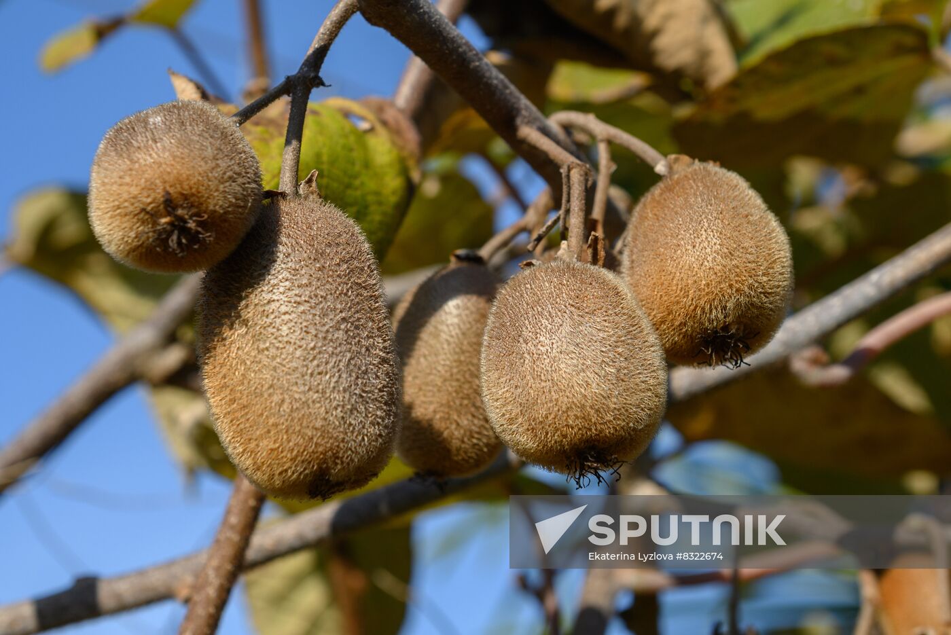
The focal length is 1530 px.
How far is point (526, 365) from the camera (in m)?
0.323
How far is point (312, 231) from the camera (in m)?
0.321
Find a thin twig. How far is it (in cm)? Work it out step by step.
Location: (611, 136)
Endpoints: (555, 112), (667, 164)
Apparent size = √((667 - 555)² + (164 - 112)²) = 123 px
Physical size ≈ 3.1 cm
Depth = focal length · physical size / apparent size = 1530 · 3.1 / 123 = 38.6 cm
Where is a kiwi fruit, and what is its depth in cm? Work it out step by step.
Location: (301, 354)
Endpoints: (286, 197), (312, 497)
Apparent size = √((312 - 286)² + (497 - 197)²) = 301 px
Physical size ≈ 6.2 cm
Depth = focal length · physical size / apparent size = 1530 · 6.2 / 301 = 31.5 cm
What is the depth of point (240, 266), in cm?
31.9
